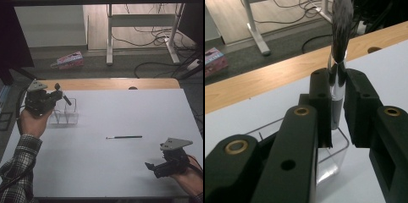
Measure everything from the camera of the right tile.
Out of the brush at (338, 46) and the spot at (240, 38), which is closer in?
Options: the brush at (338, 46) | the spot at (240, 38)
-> the brush at (338, 46)
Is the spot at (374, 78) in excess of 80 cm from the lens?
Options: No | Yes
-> No
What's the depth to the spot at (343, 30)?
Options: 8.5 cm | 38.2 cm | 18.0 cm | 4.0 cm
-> 8.5 cm
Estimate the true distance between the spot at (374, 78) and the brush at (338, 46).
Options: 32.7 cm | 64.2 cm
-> 32.7 cm
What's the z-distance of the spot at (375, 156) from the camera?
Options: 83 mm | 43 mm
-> 83 mm
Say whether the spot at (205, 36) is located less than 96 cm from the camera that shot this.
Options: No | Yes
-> No
